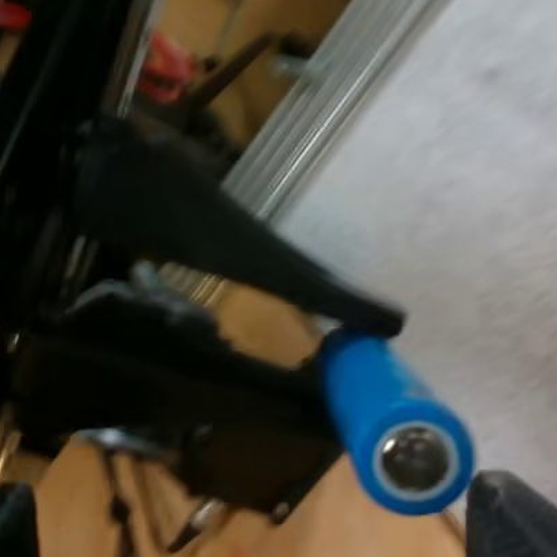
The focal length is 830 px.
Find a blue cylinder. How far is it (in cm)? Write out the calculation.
Position in the image: (380, 405)
Edge pixels: (351, 456), (424, 385)
Span in the image = √((424 − 351)² + (456 − 385)²) = 102 px
True span ≈ 1.8 cm
Depth = focal length × true span / span in the image = 830 × 1.8 / 102 = 14.6 cm
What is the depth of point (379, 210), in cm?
56.9
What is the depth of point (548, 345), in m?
0.427
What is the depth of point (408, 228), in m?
0.540
